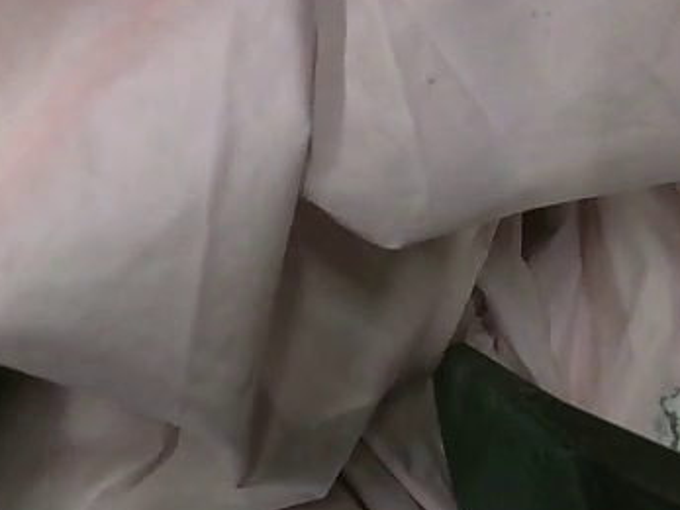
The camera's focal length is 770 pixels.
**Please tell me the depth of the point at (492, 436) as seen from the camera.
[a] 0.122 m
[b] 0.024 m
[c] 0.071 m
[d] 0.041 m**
[a]

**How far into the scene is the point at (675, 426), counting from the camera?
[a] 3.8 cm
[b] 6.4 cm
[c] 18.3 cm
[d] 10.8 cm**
[c]

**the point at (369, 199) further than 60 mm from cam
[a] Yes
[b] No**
[a]

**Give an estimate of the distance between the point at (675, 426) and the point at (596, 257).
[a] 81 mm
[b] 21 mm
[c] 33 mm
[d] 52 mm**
[d]

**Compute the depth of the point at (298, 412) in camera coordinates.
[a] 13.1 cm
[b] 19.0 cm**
[a]

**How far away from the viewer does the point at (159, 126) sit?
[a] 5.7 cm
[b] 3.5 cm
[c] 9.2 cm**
[c]

